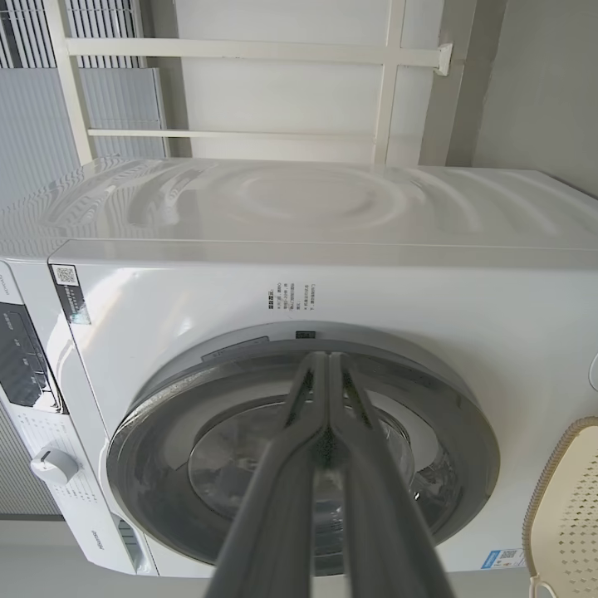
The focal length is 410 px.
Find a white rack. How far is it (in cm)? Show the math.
Position in the image: (388, 55)
Endpoints: (61, 81), (395, 81)
Span in pixels = 395 - 61 = 334 px
True span: about 72.7 cm
Distance = focal length * true span / span in pixels = 410 * 72.7 / 334 = 89.2 cm
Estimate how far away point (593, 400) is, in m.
0.45
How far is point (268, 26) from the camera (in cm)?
92.8
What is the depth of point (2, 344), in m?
0.41
